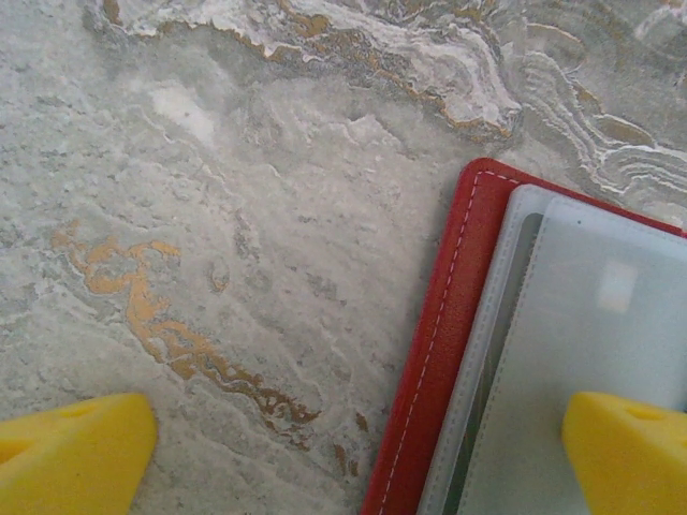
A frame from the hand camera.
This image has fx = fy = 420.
The distance from the camera to the point at (335, 167) is 9.8 cm.
The point at (172, 62) and the point at (30, 411) sit about 8.4 cm from each other.
The camera sees the point at (571, 383) at a depth of 9.6 cm.
Relative to the camera, the point at (172, 62) sits at a depth of 9.5 cm.
Looking through the camera, the point at (183, 138) is about 9.5 cm away.
The scene depth at the point at (164, 16) is 9.5 cm.
The point at (30, 411) has a depth from the camera of 9.2 cm.
The point at (571, 383) lies at a distance from the point at (373, 423) of about 4.7 cm.
